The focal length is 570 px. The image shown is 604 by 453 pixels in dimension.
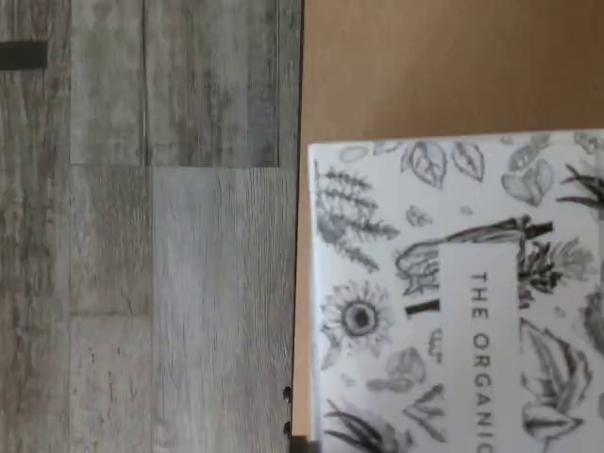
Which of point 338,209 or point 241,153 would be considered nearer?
point 338,209

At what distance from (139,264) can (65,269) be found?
48mm

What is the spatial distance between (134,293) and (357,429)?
28.8 centimetres

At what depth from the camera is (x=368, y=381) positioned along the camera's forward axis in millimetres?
112

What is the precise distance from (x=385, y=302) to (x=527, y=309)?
1.04 inches

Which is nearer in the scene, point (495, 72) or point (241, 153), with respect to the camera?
point (495, 72)

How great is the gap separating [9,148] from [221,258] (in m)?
0.154

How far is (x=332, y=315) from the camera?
11.3 centimetres

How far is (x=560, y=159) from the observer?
10.9 cm

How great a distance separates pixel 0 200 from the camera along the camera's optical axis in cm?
37.3

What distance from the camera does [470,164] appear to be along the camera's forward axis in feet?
0.362

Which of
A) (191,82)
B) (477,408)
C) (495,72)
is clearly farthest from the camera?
(191,82)

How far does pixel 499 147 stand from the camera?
0.361ft

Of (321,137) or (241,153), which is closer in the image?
(321,137)

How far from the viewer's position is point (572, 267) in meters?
0.108

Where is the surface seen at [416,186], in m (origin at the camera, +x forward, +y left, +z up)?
(0.111, -0.021, 0.010)

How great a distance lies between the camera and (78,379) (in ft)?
1.225

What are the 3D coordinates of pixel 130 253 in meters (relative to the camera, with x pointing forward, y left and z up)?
(0.372, 0.117, -0.011)

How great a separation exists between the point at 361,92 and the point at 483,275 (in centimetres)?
20.1

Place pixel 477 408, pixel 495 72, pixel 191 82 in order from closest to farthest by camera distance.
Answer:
pixel 477 408, pixel 495 72, pixel 191 82

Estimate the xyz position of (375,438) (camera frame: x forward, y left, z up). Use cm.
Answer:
(11.1, -1.3, -3.9)

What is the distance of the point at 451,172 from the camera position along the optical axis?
0.111 meters
